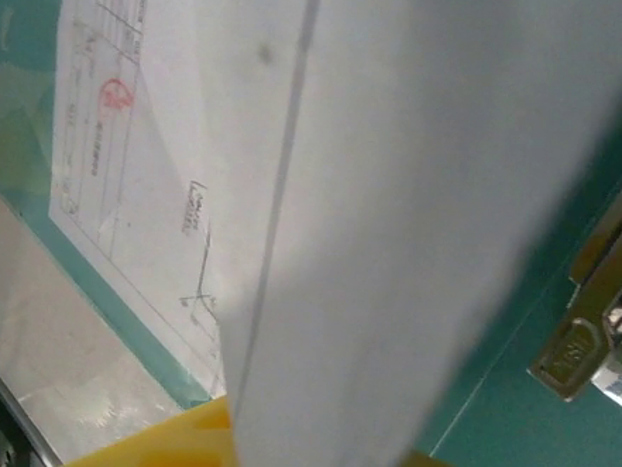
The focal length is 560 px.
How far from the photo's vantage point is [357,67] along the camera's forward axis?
125 millimetres

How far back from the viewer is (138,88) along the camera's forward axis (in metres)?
0.170

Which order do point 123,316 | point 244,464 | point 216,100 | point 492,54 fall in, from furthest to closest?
point 123,316, point 216,100, point 492,54, point 244,464

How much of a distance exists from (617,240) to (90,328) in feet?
0.680

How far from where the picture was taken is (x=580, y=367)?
106 mm

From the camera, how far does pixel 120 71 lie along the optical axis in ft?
0.567

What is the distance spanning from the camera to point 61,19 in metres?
0.187

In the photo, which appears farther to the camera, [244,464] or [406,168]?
[406,168]

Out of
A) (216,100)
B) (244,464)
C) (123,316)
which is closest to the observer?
(244,464)

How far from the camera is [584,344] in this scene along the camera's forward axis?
10.5 centimetres

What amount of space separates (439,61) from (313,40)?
32 millimetres

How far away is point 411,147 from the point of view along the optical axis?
0.123 m

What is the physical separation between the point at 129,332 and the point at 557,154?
0.169m

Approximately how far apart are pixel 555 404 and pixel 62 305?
8.38 inches

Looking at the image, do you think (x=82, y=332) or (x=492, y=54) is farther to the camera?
(x=82, y=332)

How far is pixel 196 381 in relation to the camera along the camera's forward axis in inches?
7.60

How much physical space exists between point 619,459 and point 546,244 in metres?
0.041

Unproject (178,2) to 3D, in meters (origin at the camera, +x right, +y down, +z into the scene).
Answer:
(-0.037, -0.064, 0.149)

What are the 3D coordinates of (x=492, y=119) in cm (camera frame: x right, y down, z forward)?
(3.5, -2.2, 11.1)

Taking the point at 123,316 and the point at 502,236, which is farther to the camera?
the point at 123,316

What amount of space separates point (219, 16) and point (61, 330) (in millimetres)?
183

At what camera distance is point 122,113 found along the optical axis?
0.179 m

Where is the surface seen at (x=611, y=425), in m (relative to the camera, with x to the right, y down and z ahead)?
(0.055, 0.035, 0.108)
